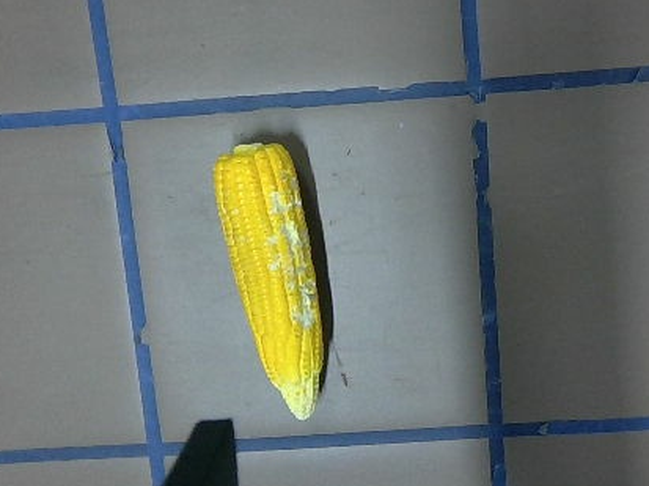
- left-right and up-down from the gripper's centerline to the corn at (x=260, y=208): left by 9.4 cm, up by 0.6 cm
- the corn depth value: 43.7 cm
